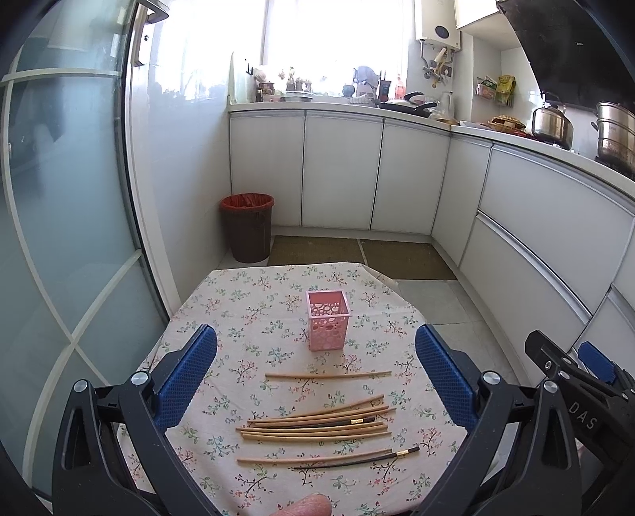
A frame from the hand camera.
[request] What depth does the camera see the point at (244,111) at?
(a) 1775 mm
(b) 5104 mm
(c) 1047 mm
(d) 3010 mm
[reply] (c)
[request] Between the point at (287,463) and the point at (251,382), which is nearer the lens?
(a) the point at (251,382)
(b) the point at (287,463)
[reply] (b)
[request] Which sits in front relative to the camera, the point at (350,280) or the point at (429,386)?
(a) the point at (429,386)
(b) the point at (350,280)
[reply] (a)
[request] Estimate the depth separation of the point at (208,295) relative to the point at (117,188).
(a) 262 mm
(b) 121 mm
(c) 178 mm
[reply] (a)
